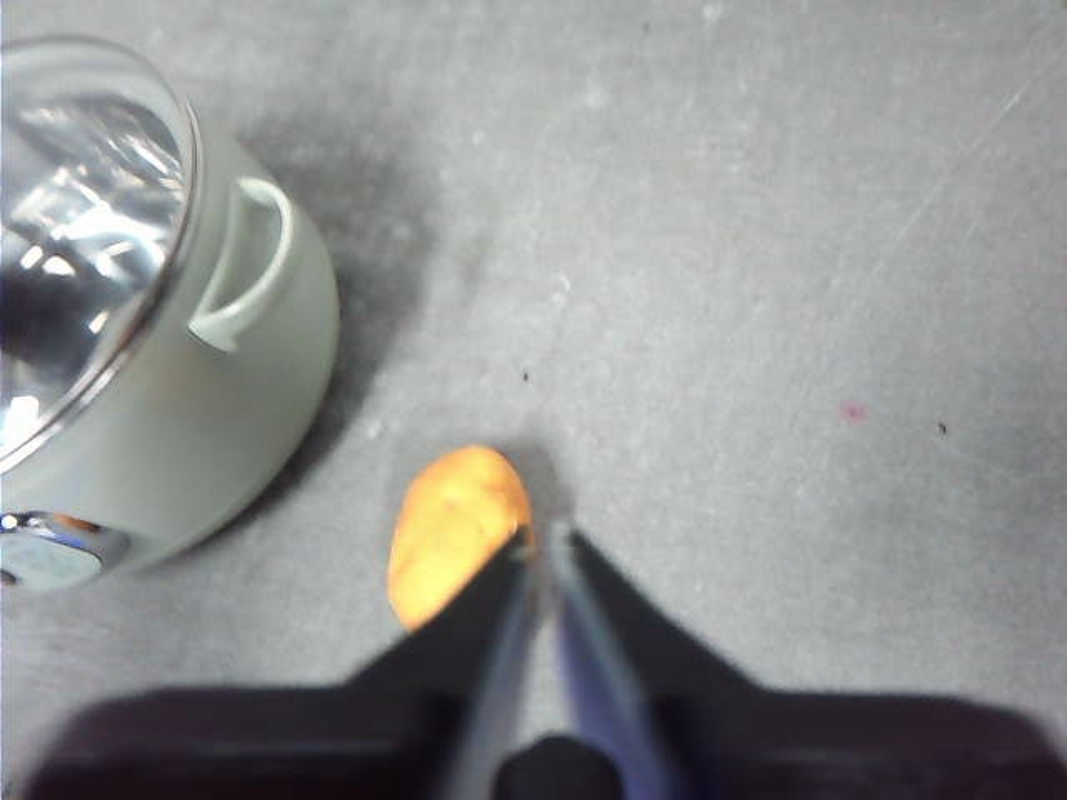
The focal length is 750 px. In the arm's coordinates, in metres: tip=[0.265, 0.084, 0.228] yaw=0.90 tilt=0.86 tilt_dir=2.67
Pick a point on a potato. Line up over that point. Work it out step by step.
Potato: at (452, 524)
Going straight down, the gripper lands at: (650, 681)
Error right in the picture ≈ -0.074 m
Error up in the picture ≈ 0.055 m
Picture right, in the arm's axes = (cos(yaw), sin(yaw)) = (cos(0.90), sin(0.90)) = (0.622, 0.783)
Picture up, in the arm's axes = (-sin(yaw), cos(yaw)) = (-0.783, 0.622)
Move = error right × picture right + error up × picture up = -0.074 × (0.622, 0.783) + 0.055 × (-0.783, 0.622) = (-0.089, -0.024) m
New position = tip + move = (0.265, 0.084) + (-0.089, -0.024) = (0.176, 0.060) m
Distance to move = √((-0.089)² + (-0.024)²) = 0.092 m
Lined up already (within 0.02 m)? 0.092 ≥ 0.02, so no
